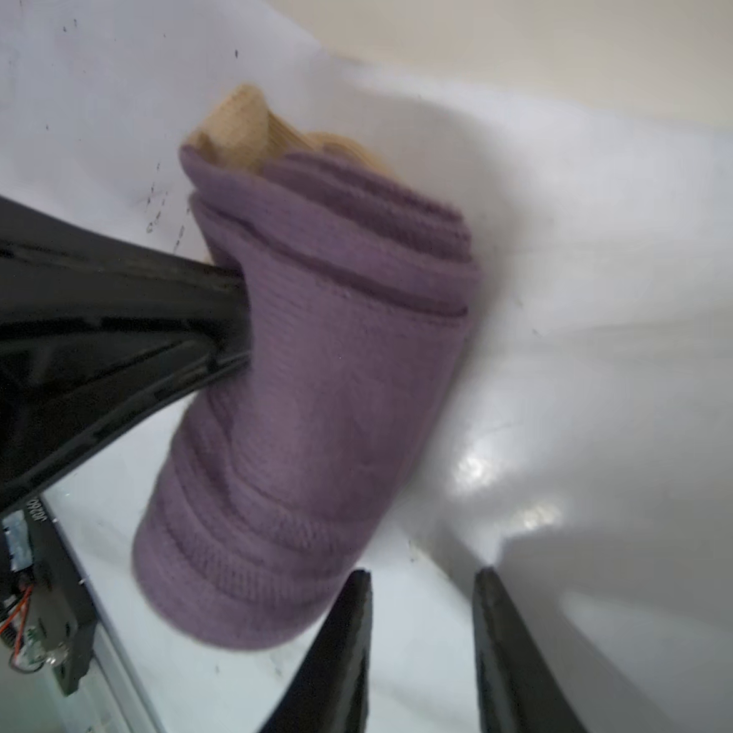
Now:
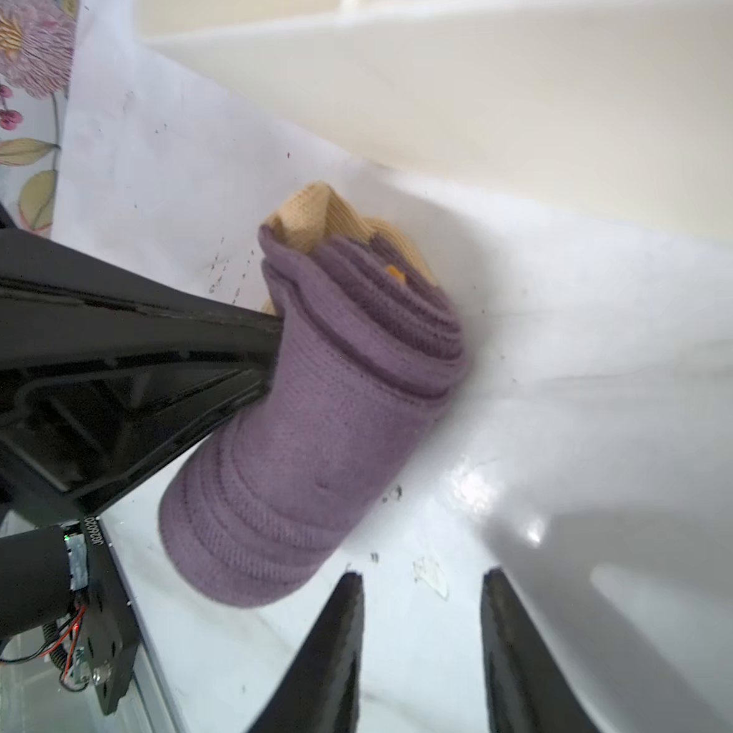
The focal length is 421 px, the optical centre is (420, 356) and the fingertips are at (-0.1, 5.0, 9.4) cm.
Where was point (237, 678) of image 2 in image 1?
[208, 660]
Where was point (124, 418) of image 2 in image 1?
[20, 401]
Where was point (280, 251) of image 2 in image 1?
[220, 175]
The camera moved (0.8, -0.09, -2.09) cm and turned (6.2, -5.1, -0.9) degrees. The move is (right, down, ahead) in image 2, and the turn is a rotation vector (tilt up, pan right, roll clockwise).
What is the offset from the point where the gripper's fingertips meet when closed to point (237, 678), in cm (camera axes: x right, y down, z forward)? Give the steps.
In image 1: (208, 660)
Lens distortion: small
Without the rotation = (208, 660) rotated by (-6.2, 5.1, 0.9) degrees = (232, 717)
Parallax in y = 717 - 678 = 39 px
Pixels from centre = 717 - 356 = 361 px
Depth = (focal length * move down - pixels from centre * move ahead) / parallax = (421 * (-0.09) - 361 * (-2.09)) / 39 = (-37.89 - (-754.49)) / 39 = 716.6 / 39 = 18.4 cm
Right of the camera ≈ -8.0 cm
Down from the camera ≈ 13.3 cm
Offset = (right, down, depth) - fingertips = (-8.0, 13.3, 18.4) - (-0.1, 5.0, 9.4) = (-7.9, 8.3, 9.0) cm
Between the fingers? no
